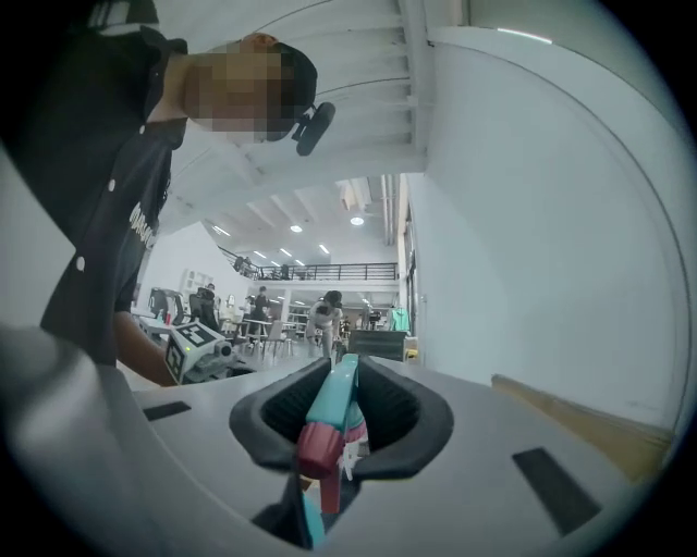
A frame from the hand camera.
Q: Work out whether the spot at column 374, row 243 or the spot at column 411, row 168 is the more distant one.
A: the spot at column 374, row 243
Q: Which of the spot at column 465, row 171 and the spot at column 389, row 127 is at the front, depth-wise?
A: the spot at column 465, row 171
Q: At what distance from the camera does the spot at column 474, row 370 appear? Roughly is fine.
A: 0.6 metres
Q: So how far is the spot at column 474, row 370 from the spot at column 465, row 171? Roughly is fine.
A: 1.0 metres
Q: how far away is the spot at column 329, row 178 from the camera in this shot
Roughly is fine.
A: 1.7 metres
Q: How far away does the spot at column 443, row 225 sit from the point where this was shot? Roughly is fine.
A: 1.1 metres
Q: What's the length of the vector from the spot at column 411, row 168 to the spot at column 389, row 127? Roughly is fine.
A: 0.4 metres
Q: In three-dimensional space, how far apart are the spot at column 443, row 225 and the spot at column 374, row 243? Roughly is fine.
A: 4.5 metres
